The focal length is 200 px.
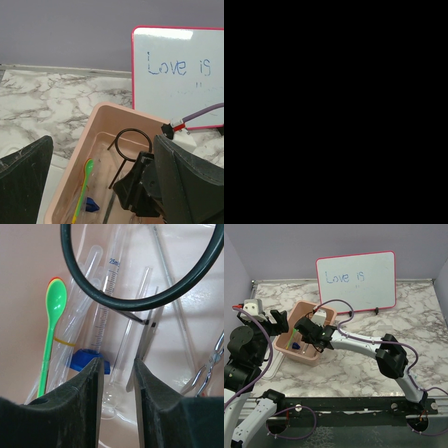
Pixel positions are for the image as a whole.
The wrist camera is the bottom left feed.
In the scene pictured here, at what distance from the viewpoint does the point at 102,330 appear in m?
0.236

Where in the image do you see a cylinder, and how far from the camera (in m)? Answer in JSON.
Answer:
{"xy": [101, 324], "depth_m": 0.234}

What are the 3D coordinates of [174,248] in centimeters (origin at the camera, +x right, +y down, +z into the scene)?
(6.2, -8.8, 19.9)

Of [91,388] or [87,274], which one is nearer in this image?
[91,388]

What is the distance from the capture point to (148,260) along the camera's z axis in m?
0.213

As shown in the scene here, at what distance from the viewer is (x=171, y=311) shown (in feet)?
0.677

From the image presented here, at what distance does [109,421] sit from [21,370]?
116 mm

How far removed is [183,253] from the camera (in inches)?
7.68

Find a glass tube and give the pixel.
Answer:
(120,351)

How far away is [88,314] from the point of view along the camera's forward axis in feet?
0.752

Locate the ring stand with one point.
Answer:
[136, 306]

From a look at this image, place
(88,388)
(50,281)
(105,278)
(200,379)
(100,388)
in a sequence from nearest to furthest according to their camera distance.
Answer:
(88,388) → (100,388) → (50,281) → (200,379) → (105,278)

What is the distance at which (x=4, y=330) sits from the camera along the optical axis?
6.55 inches

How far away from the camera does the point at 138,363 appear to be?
0.426ft

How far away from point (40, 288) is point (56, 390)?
4.56 inches

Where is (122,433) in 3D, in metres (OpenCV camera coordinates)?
(0.012, 0.111, 0.230)

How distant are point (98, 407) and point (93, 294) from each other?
67 mm

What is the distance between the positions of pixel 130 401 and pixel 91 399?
147 millimetres

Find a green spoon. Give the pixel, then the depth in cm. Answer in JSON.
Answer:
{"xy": [55, 296], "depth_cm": 17.9}

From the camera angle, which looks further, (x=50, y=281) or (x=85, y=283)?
(x=50, y=281)

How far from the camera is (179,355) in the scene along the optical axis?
206 mm
